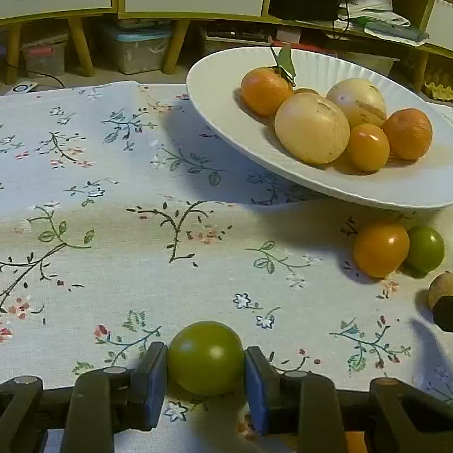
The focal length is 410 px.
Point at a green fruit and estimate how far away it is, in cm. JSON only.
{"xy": [206, 356], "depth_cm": 14.1}
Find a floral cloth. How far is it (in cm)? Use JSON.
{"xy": [47, 235], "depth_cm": 19.7}
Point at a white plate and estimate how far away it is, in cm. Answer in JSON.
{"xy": [438, 180], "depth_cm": 23.6}
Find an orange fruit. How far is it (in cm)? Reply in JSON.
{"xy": [408, 131], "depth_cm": 24.7}
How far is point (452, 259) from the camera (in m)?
0.22
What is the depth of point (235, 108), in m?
0.27
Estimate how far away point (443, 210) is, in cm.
25.1
